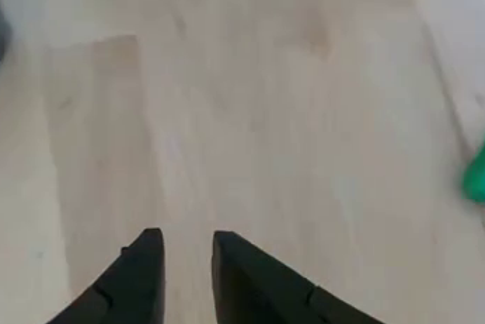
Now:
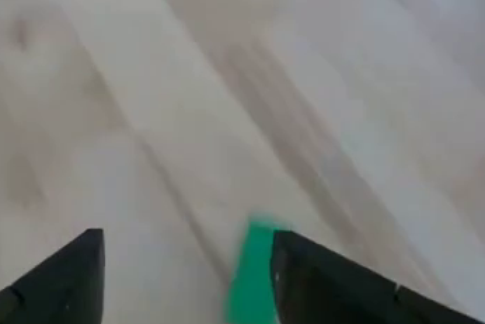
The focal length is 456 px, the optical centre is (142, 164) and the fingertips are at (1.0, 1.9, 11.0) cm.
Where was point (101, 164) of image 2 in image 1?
[385, 35]
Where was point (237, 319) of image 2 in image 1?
[469, 195]
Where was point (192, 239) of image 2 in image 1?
[448, 122]
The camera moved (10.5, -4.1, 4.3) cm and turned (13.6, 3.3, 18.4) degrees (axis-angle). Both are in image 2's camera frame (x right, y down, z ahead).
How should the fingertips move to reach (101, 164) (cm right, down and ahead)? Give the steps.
Match in image 1: (385, 35)
Lens distortion: small
With the camera's turn undone = (385, 35) rotated by (-13.6, -3.3, -18.4) degrees = (309, 87)
Parallax in x = 309 - 101 = 208 px
Pixels from centre = 309 - 142 = 167 px
Depth = (focal length * move right - pixels from centre * move ahead) / parallax = (456 * 10.5 - 167 * 4.3) / 208 = (4788 - 718.1) / 208 = 4069.9 / 208 = 19.6 cm
Right of the camera = (x - centre x) * depth / focal length = (101 - 142) * 19.6 / 456 = -1.8 cm
Down from the camera = (y - centre y) * depth / focal length = (164 - 164) * 19.6 / 456 = 0.0 cm
Offset = (right, down, depth) - fingertips = (-1.8, 0.0, 19.6) - (1.0, 1.9, 11.0) = (-2.8, -1.9, 8.6) cm
If I closed now, would that point be between the fingertips? no
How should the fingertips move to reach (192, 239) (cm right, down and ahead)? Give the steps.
Match in image 1: (448, 122)
Lens distortion: small
With the camera's turn undone = (448, 122) rotated by (-13.6, -3.3, -18.4) degrees = (396, 142)
Parallax in x = 396 - 192 = 204 px
Pixels from centre = 396 - 142 = 254 px
Depth = (focal length * move right - pixels from centre * move ahead) / parallax = (456 * 10.5 - 254 * 4.3) / 204 = (4788 - 1092.2) / 204 = 3695.8 / 204 = 18.1 cm
Right of the camera = (x - centre x) * depth / focal length = (192 - 142) * 18.1 / 456 = 2.0 cm
Down from the camera = (y - centre y) * depth / focal length = (239 - 164) * 18.1 / 456 = 3.0 cm
Offset = (right, down, depth) - fingertips = (2.0, 3.0, 18.1) - (1.0, 1.9, 11.0) = (1.0, 1.1, 7.1) cm
If I closed now, would that point be between the fingertips? no
